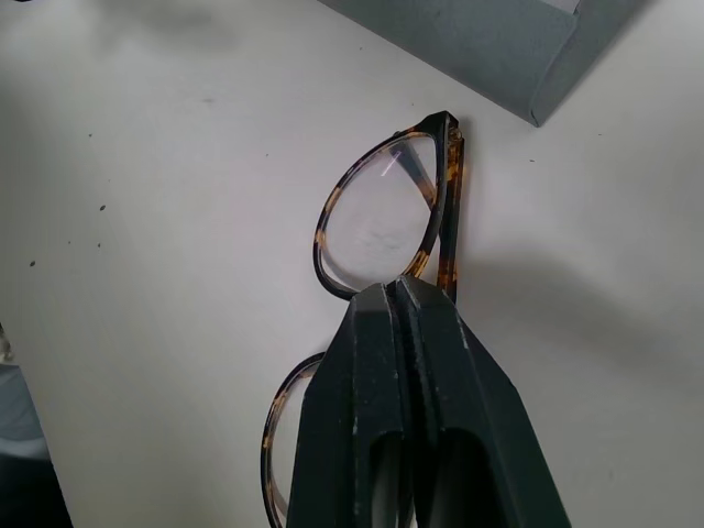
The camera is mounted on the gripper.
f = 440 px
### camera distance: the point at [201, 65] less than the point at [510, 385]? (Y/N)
N

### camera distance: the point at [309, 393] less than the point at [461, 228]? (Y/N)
Y

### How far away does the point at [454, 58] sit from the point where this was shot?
136 mm

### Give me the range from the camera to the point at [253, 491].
125 mm

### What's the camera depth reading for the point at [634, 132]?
119 mm

